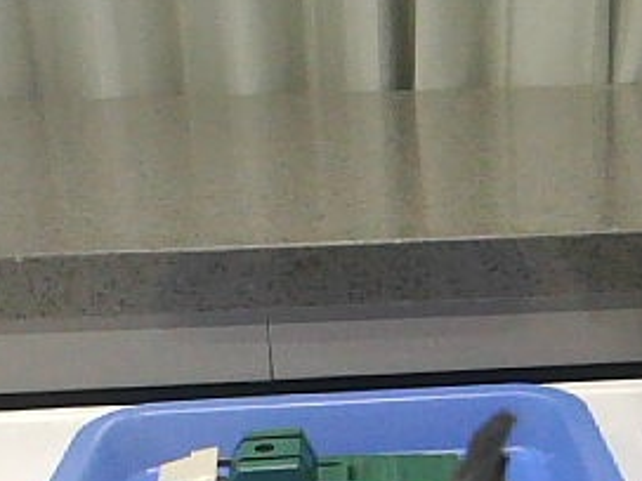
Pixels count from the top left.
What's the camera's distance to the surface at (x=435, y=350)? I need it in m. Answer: ~0.700m.
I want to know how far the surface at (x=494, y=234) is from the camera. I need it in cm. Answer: ~68.2cm.
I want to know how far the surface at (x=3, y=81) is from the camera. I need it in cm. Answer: ~125.5cm.
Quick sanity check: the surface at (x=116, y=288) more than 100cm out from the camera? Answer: No.
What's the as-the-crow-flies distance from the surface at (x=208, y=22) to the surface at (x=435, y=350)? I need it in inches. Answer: ~25.2in.
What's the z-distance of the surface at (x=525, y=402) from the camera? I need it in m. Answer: ~0.610m.
